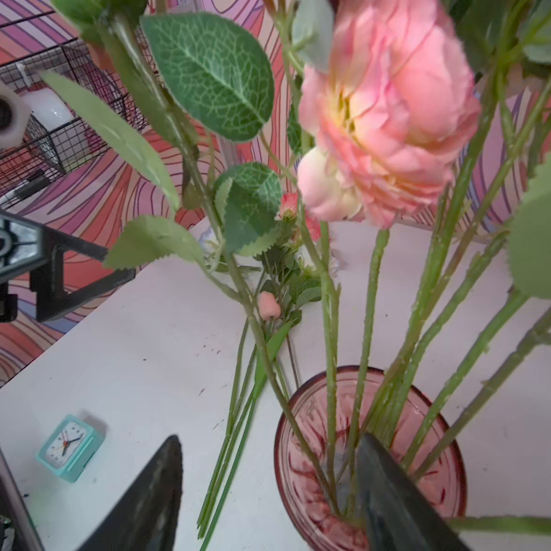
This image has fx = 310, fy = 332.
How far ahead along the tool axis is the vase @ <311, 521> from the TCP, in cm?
2.8cm
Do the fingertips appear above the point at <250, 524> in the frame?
yes
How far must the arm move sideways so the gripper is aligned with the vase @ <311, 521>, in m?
0.026m to the right
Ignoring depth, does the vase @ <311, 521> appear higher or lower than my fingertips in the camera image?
lower
